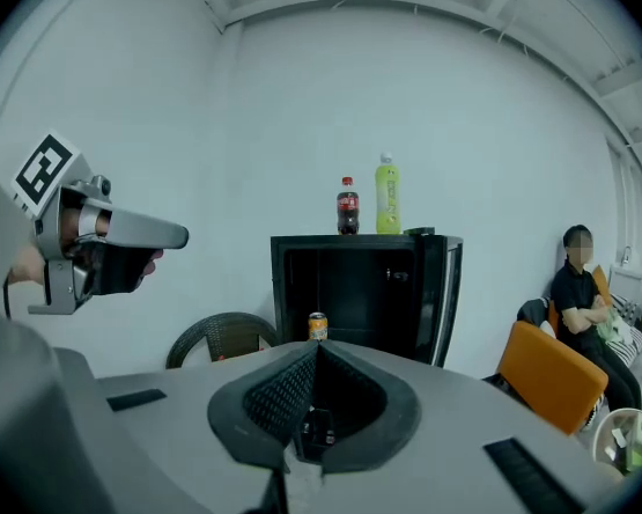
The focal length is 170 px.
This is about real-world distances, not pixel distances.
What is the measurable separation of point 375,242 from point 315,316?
1.055 feet

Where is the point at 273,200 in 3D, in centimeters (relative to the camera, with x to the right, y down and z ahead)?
(-23.2, -27.5, 81.3)

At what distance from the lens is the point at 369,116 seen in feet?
2.271

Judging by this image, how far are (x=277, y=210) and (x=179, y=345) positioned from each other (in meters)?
0.838

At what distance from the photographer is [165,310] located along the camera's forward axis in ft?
2.128

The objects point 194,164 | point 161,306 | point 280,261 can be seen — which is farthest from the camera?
point 194,164

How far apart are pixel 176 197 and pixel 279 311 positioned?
779 millimetres

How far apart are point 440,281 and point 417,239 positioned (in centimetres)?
10.5

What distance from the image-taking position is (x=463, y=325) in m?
0.767

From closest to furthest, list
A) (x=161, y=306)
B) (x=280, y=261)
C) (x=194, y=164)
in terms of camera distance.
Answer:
(x=280, y=261), (x=161, y=306), (x=194, y=164)

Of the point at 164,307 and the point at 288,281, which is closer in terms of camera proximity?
the point at 288,281

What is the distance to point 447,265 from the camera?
0.311 metres

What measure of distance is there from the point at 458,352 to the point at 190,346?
146.3cm

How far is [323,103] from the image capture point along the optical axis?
710 millimetres

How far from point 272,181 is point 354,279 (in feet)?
1.987

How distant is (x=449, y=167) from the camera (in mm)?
679

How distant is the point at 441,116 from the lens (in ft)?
2.093

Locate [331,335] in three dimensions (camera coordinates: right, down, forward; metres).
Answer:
(0.046, 0.343, 0.731)

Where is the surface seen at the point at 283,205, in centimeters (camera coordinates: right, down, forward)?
(-17.8, -24.8, 80.9)

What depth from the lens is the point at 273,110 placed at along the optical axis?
29.35 inches

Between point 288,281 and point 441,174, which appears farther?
point 441,174

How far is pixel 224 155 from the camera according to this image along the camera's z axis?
31.83 inches

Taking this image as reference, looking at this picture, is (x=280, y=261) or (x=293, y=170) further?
(x=293, y=170)
